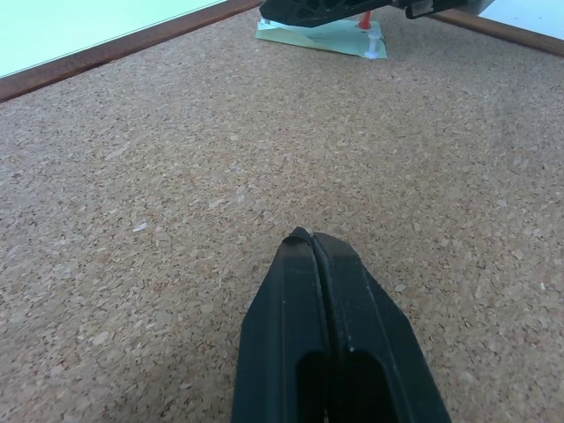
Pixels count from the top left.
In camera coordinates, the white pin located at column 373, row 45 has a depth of 7.7 in.
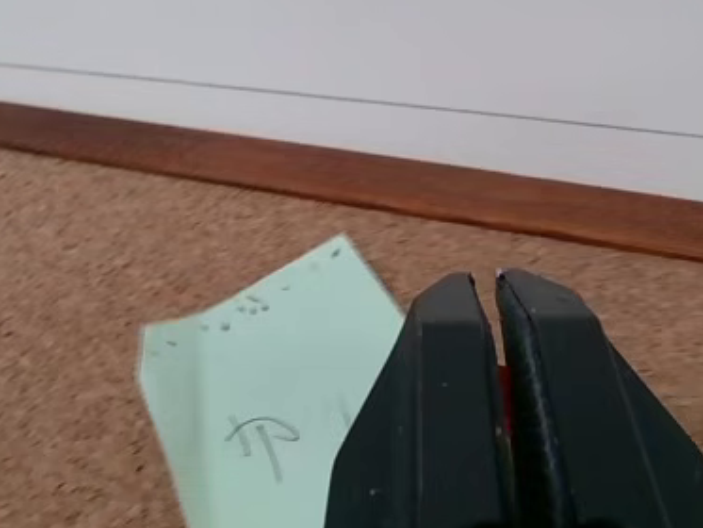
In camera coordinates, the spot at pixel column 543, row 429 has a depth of 2.6 in.
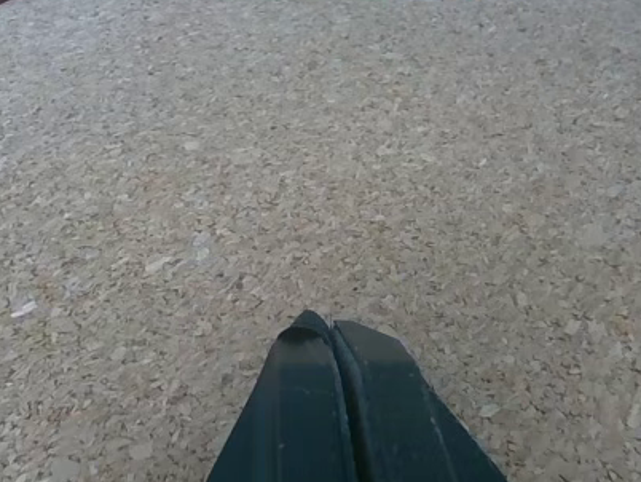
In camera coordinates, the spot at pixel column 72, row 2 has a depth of 7.4 in.
